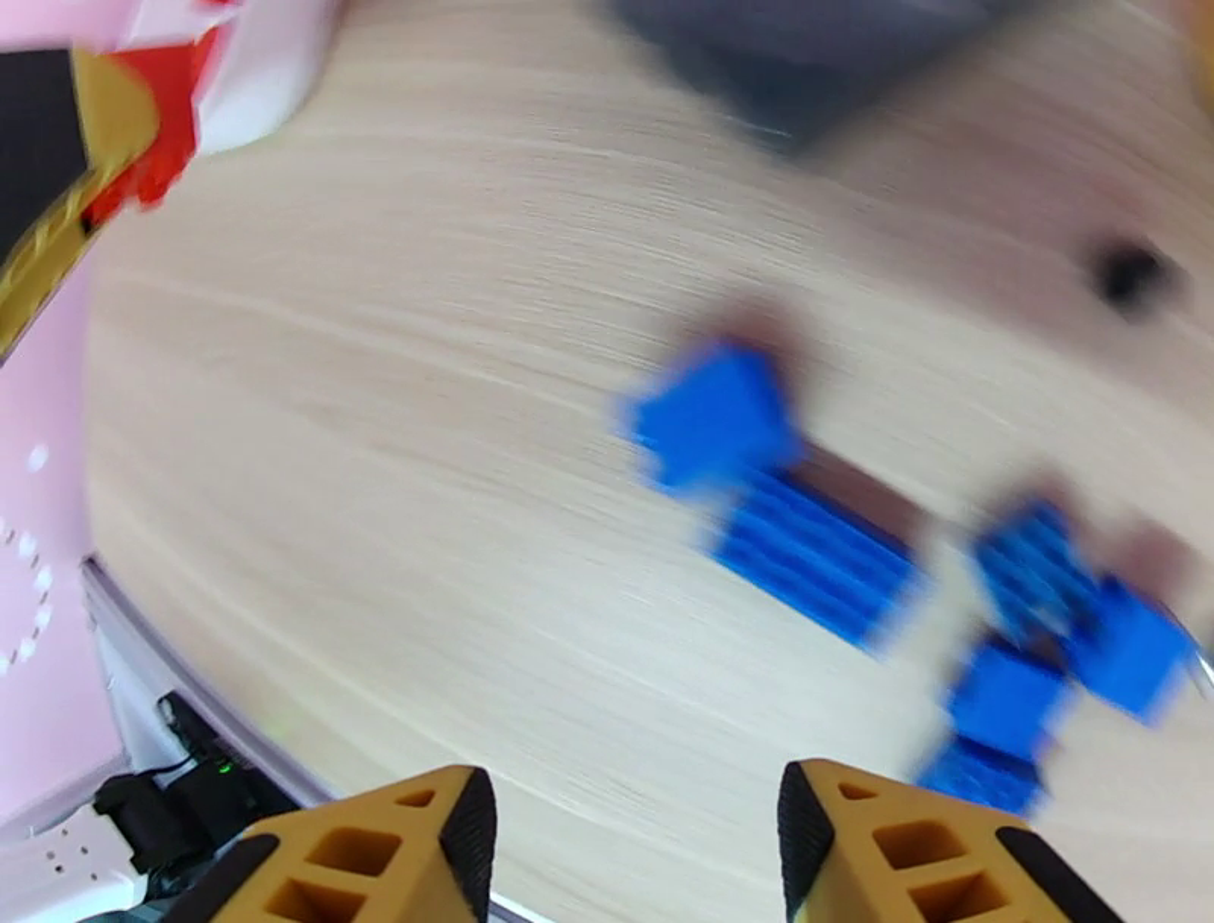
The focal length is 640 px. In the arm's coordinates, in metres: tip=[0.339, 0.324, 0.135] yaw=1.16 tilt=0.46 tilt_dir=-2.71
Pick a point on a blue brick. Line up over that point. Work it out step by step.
Blue brick: pixel (803, 550)
Going straight down, the gripper lands at: (759, 582)
Offset right in the image ≈ 0.013 m
Offset up in the image ≈ 0.011 m
Image right, in the arm's axes = (cos(yaw), sin(yaw)) = (cos(1.16), sin(1.16)) = (0.399, 0.917)
Image up, in the arm's axes = (-sin(yaw), cos(yaw)) = (-0.917, 0.399)
Move = offset right × image right + offset up × image up = 0.013 × (0.399, 0.917) + 0.011 × (-0.917, 0.399) = (-0.005, 0.016) m
Goal = tip + move = (0.339, 0.324) + (-0.005, 0.016) = (0.334, 0.340) m
Distance to move = √((-0.005)² + 0.016²) = 0.017 m
Lined up before moving (within 0.02 m)? 0.017 < 0.02, so yes
